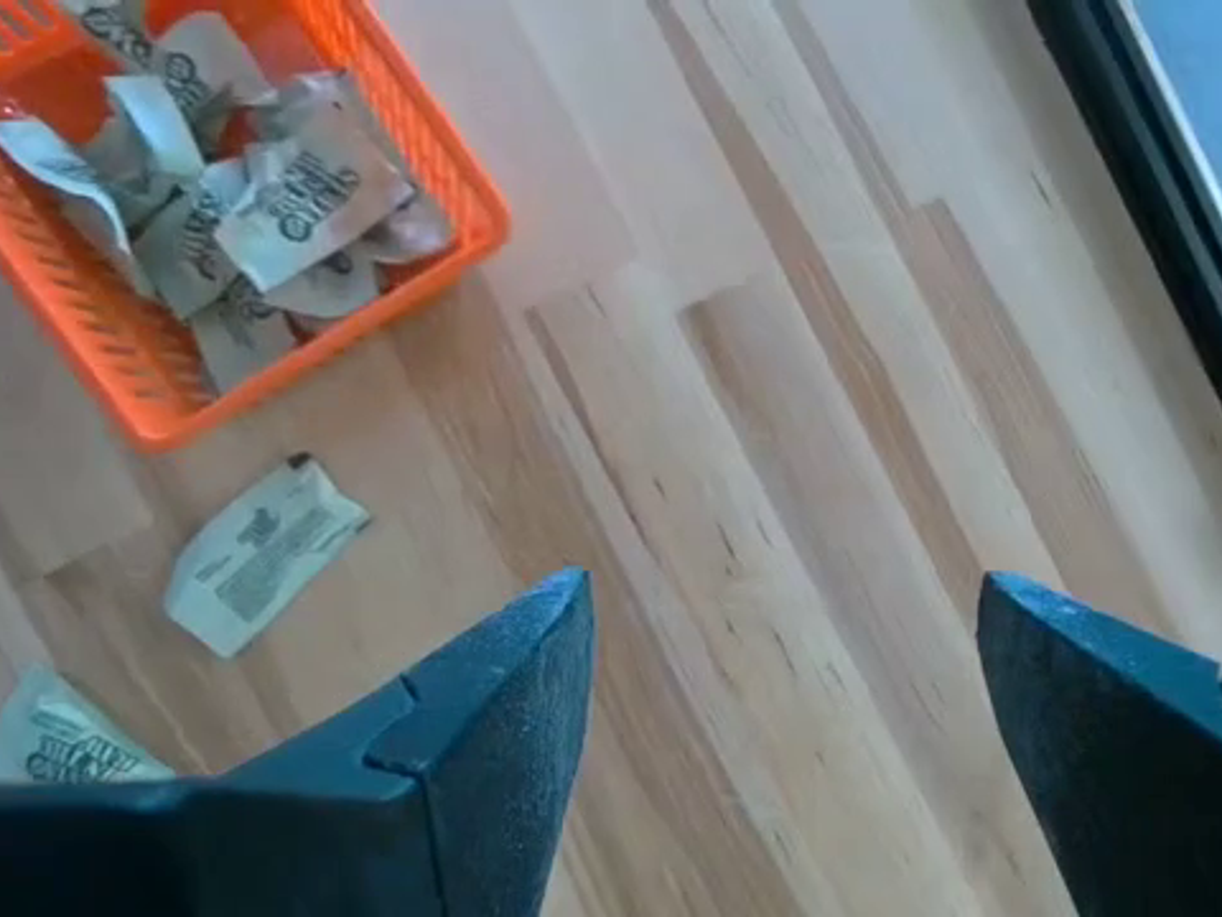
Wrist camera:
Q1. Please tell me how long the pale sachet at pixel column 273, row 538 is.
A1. Somewhere around 62 mm.

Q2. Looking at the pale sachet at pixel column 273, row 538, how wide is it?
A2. 34 mm wide.

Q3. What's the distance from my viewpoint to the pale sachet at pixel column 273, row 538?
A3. Approximately 260 mm.

